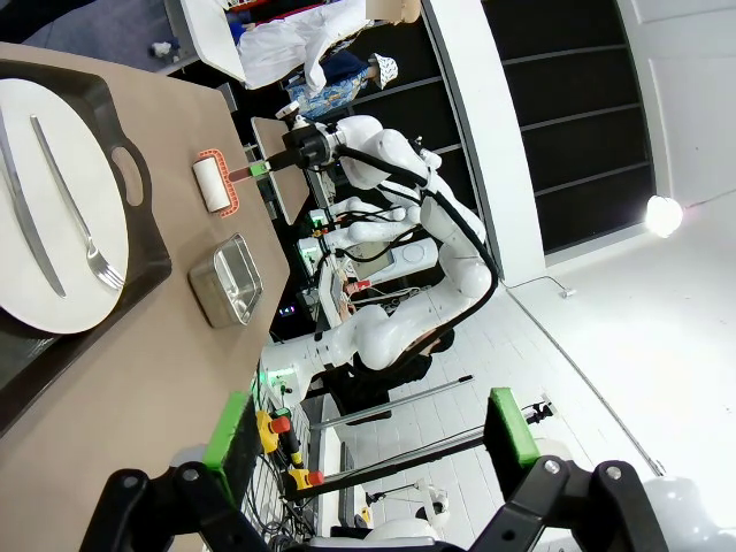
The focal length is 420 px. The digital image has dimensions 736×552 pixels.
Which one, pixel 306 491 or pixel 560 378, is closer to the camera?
pixel 306 491

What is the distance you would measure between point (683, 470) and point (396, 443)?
2.296 m

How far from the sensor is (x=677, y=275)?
3736 millimetres

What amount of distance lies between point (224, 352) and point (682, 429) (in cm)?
311.2

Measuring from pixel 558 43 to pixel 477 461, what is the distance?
4681mm

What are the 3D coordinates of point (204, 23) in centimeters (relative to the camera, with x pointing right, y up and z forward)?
(-51.0, 81.1, 106.7)

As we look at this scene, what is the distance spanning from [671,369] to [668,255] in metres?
2.047

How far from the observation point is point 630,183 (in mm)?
4838

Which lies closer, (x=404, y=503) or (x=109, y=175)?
(x=109, y=175)

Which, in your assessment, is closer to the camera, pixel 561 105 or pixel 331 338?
pixel 331 338

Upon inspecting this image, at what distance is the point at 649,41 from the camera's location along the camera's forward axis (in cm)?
374.4

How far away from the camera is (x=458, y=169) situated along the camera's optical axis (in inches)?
185.30

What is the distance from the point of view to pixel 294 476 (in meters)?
1.016

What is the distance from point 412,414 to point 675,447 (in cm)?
226.1

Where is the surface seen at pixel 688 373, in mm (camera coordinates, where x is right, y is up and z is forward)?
(2623, -740, 2645)

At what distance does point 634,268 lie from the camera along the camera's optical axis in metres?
4.249

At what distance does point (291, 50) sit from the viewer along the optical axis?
1.584m

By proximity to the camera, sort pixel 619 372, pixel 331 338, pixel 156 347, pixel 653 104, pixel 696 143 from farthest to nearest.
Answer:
pixel 653 104 > pixel 696 143 > pixel 619 372 > pixel 331 338 > pixel 156 347

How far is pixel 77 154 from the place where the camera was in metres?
0.366

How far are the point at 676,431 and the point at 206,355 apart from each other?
3123 millimetres

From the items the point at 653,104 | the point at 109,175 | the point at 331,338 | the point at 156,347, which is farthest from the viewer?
the point at 653,104

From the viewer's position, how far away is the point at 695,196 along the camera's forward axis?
13.126 feet

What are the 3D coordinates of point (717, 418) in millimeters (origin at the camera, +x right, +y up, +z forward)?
(2542, -984, 2150)
